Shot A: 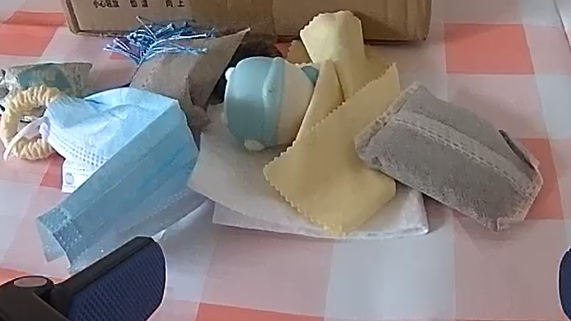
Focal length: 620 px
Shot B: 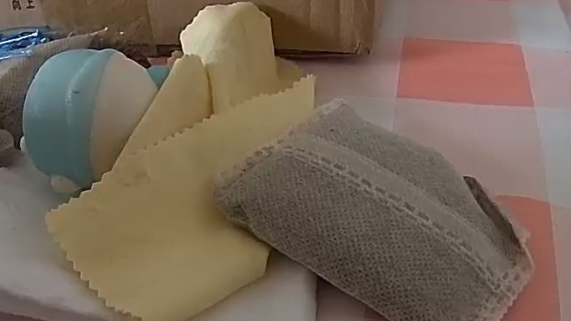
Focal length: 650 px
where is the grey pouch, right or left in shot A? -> right
